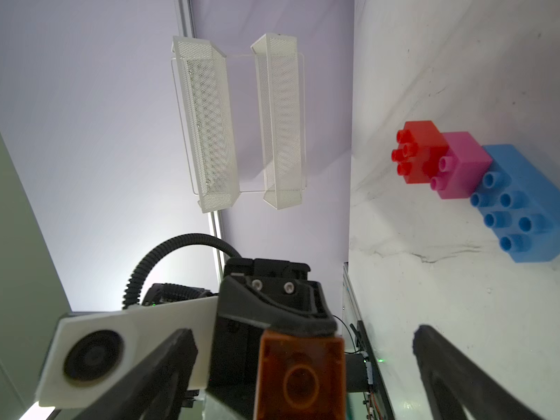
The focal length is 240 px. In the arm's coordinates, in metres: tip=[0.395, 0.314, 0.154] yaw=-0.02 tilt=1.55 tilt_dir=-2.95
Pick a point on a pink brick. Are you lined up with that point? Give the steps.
Pink brick: at (464, 163)
Spot straight below the gripper: right of the image
Gap right in the image ≈ -0.082 m
Gap up in the image ≈ 0.029 m
Image right, in the arm's axes = (cos(yaw), sin(yaw)) = (cos(-0.02), sin(-0.02)) = (1.000, -0.020)
Image up, in the arm's axes = (-sin(yaw), cos(yaw)) = (0.020, 1.000)
Move = gap right × image right + gap up × image up = -0.082 × (1.000, -0.020) + 0.029 × (0.020, 1.000) = (-0.081, 0.031) m
Target = tip + move = (0.395, 0.314) + (-0.081, 0.031) = (0.314, 0.345) m
Distance to move = √((-0.081)² + 0.031²) = 0.087 m
Lined up (within 0.02 m)? 0.087 ≥ 0.02, so no
